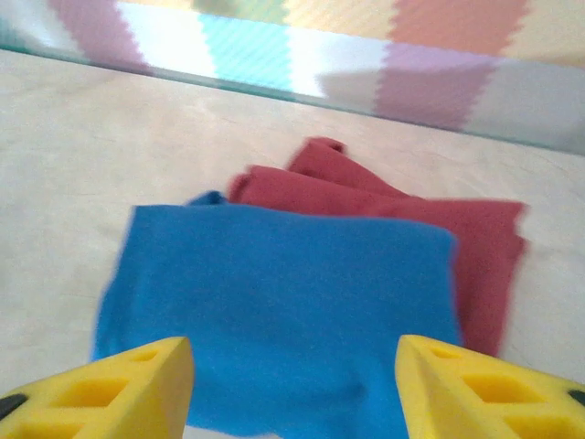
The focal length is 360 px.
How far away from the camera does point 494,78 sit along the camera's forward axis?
0.974ft

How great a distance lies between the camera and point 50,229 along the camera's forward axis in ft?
1.11

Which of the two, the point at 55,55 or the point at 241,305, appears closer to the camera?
the point at 241,305

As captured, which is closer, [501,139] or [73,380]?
[73,380]

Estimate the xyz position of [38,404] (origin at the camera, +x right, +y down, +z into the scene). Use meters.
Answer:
(-0.043, 0.032, 0.061)

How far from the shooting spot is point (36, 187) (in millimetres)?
356

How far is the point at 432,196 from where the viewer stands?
321 mm

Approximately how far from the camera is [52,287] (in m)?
0.31

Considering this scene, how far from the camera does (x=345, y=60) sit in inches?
12.78

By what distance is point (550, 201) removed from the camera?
1.022ft

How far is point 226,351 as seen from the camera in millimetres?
208

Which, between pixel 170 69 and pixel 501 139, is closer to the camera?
pixel 501 139

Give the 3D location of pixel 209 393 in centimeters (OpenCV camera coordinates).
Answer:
(-4.6, 10.2, 21.1)

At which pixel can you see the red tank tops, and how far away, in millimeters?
(475, 248), 221 millimeters

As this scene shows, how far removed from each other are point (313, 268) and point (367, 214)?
7.1cm

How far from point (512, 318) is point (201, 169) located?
0.30 meters

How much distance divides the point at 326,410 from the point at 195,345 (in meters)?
0.09
